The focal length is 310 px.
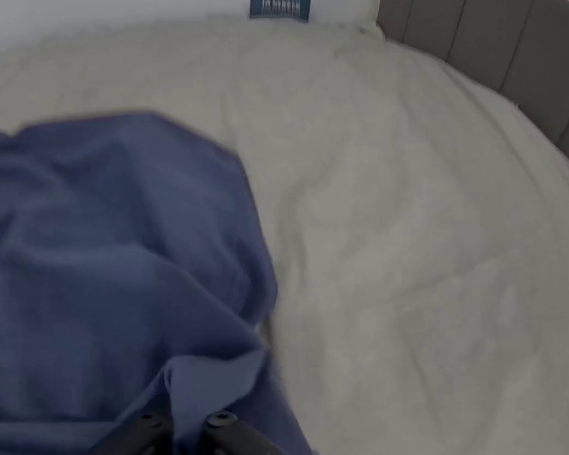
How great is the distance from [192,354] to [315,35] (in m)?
0.647

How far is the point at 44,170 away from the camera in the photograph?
6.24 inches

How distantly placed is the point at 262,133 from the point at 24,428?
0.779 feet

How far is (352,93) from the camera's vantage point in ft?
1.087

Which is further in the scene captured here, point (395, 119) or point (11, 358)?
point (395, 119)

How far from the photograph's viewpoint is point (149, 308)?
121 mm

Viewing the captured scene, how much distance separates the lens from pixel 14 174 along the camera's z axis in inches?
5.98

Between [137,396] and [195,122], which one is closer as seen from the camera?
[137,396]

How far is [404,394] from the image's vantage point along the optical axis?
0.417 ft

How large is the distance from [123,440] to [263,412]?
0.056m

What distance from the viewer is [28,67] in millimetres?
329

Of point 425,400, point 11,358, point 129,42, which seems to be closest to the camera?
point 11,358

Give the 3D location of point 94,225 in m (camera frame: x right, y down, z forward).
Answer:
(-0.100, -0.003, 0.143)

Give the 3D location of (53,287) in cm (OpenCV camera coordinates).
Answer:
(-10.8, 2.7, 11.5)

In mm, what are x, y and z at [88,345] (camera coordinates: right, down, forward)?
(-81, 50, 106)

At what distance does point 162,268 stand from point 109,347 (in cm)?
4.3

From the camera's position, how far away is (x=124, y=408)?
9.5 centimetres

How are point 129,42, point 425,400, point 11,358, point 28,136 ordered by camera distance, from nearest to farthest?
point 11,358, point 425,400, point 28,136, point 129,42

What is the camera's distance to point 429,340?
5.85 inches

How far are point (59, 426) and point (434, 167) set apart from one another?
30.9 centimetres

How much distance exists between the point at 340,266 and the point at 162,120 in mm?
159

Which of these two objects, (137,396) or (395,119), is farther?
(395,119)

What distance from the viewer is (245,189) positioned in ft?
0.604
